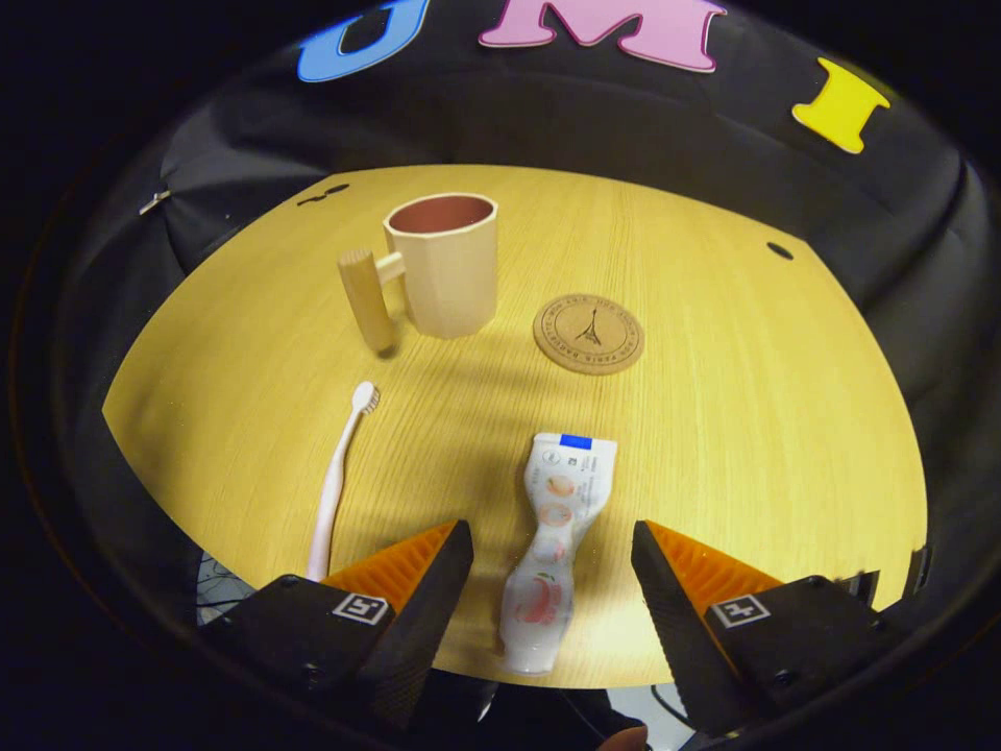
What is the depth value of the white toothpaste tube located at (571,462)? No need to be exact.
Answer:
18 cm
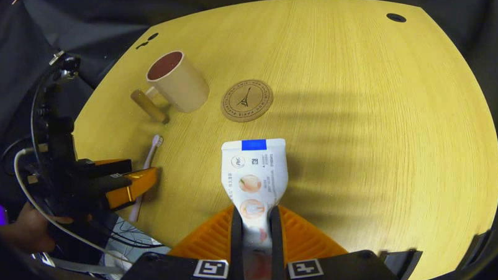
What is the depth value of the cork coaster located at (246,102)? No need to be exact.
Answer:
34 cm
